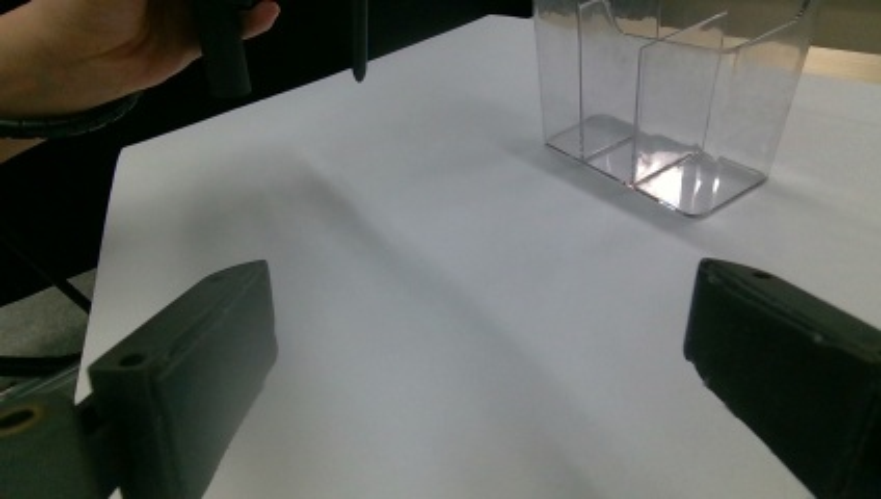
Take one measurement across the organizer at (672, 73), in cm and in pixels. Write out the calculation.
True size ≈ 12.9 cm
Edges: (543, 108), (788, 108)
Size in pixels = 788 - 543 = 245 px
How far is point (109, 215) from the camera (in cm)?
37.9
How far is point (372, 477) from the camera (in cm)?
16.3
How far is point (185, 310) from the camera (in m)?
0.064
